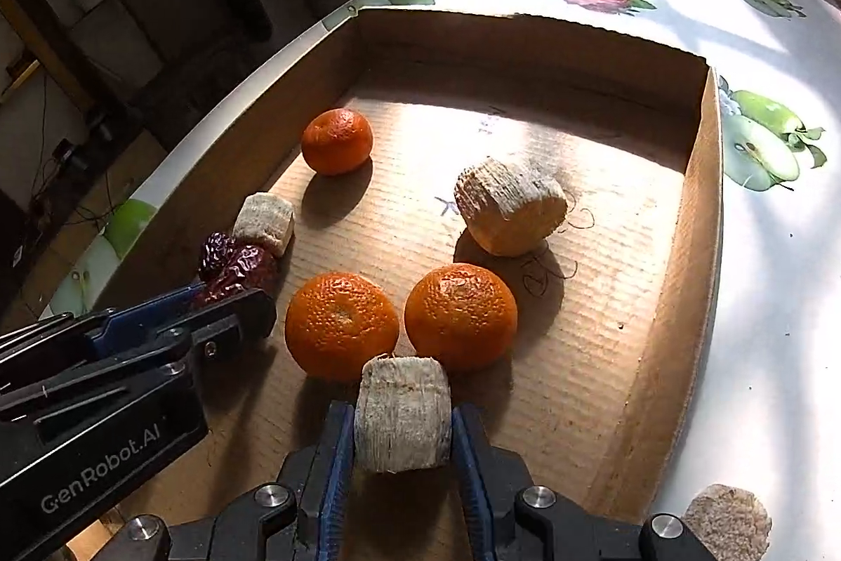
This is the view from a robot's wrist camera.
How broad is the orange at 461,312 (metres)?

Around 0.033 m.

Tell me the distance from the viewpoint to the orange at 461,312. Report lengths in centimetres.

Around 12.1 cm.

